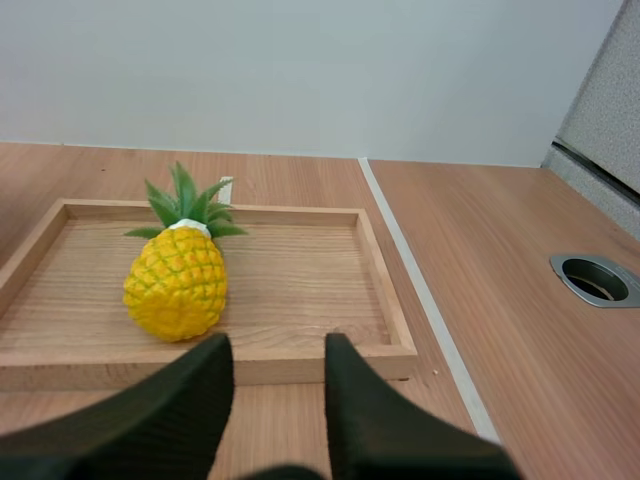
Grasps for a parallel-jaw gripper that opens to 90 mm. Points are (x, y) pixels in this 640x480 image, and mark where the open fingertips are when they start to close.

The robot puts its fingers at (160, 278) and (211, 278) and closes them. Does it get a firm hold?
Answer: No

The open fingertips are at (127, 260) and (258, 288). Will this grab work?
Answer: Yes

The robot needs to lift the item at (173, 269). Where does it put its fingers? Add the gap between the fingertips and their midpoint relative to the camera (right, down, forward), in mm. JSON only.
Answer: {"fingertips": [[106, 301], [243, 277]], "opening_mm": 79, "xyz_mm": [-87, 27, 235]}

